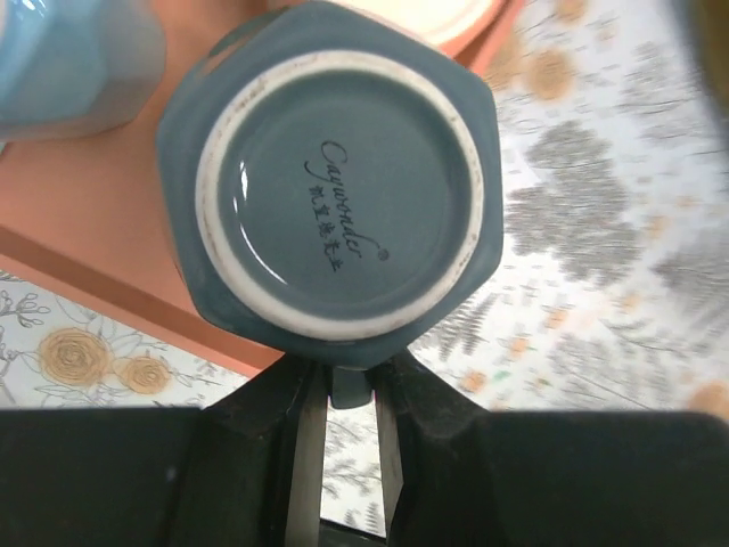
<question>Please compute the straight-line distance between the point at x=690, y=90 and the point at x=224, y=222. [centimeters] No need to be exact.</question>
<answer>34 centimeters.</answer>
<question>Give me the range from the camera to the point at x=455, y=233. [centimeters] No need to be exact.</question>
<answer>8 centimeters.</answer>
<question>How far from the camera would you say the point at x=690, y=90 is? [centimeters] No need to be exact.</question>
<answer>29 centimeters.</answer>
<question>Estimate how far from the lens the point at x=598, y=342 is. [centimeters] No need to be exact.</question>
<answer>35 centimeters.</answer>
